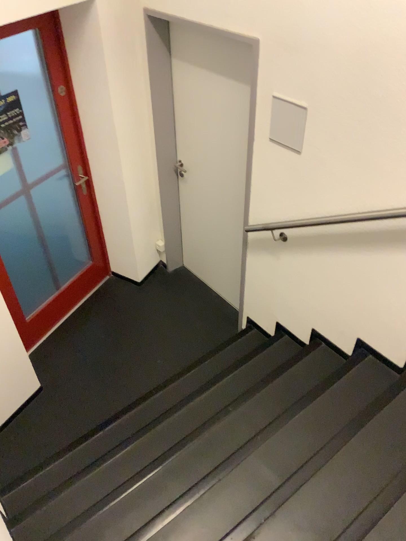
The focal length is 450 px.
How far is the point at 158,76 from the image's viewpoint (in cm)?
287

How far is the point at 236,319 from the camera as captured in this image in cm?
325

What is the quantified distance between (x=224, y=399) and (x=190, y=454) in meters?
0.41

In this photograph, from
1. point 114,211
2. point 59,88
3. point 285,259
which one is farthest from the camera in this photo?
point 114,211

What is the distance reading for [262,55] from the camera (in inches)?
81.1

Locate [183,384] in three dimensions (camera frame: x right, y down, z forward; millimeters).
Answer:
(-112, 740, 2768)

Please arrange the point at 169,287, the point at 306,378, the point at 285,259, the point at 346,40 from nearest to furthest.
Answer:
1. the point at 346,40
2. the point at 306,378
3. the point at 285,259
4. the point at 169,287

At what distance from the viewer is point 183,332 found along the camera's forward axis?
3.39 m

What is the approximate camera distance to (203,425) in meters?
2.30

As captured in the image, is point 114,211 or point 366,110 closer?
point 366,110

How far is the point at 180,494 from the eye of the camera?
1.95 metres

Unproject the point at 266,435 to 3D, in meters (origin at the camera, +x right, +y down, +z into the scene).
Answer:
(0.29, 0.77, 2.02)

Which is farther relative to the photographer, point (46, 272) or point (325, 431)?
point (46, 272)

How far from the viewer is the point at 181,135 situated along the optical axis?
3.14 m

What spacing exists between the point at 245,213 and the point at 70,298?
5.41ft

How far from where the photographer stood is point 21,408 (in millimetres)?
2869

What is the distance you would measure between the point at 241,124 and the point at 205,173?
1.91 feet

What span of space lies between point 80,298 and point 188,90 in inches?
72.0

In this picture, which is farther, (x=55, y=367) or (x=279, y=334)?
(x=55, y=367)

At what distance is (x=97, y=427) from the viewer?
269 centimetres

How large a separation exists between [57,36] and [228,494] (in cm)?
259

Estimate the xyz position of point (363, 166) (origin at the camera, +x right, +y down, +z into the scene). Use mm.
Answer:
(681, -412, 1892)

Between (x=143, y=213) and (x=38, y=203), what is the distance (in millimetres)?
830
